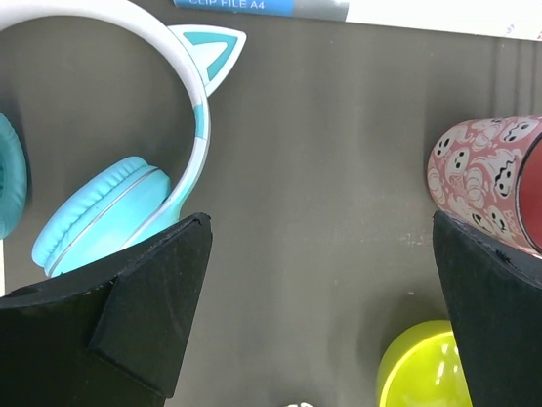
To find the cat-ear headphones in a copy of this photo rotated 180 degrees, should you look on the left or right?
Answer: Right.
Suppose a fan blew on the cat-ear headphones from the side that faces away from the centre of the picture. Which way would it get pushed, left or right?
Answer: Right.
